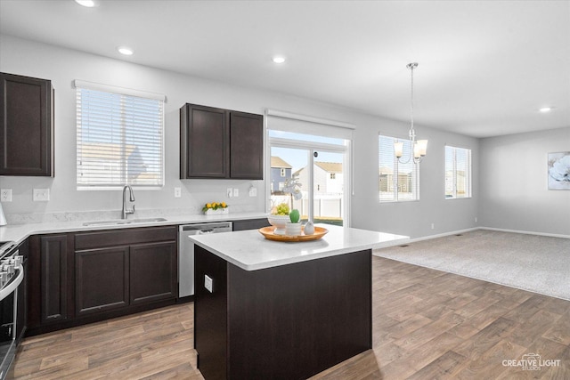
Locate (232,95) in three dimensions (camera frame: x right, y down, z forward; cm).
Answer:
(-73, -131, 421)

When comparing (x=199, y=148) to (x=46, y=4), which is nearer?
(x=46, y=4)

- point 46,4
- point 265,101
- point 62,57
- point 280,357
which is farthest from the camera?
point 265,101

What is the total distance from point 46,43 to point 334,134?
397cm

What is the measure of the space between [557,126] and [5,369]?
32.7 ft

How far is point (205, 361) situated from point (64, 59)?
3239 mm

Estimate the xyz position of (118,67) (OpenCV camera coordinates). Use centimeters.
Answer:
(-187, -138, 341)

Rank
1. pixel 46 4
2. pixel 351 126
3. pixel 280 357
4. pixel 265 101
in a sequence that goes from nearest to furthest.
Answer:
1. pixel 280 357
2. pixel 46 4
3. pixel 265 101
4. pixel 351 126

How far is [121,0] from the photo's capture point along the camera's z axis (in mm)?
2340

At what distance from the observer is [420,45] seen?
3066 mm

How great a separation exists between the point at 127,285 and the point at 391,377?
2435mm

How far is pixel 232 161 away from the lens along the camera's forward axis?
3842mm

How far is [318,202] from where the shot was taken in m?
5.21

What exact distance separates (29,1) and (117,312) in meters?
2.74

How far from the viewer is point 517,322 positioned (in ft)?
9.24

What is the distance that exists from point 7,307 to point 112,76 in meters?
2.46

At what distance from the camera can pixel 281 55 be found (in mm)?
3316

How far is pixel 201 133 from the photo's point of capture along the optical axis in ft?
11.8

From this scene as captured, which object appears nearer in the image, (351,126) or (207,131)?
(207,131)

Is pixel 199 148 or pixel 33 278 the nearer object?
pixel 33 278

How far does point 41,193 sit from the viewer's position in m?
3.01

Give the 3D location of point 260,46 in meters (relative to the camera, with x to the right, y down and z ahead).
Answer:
(-0.25, -1.47, 3.11)

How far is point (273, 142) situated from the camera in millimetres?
4621
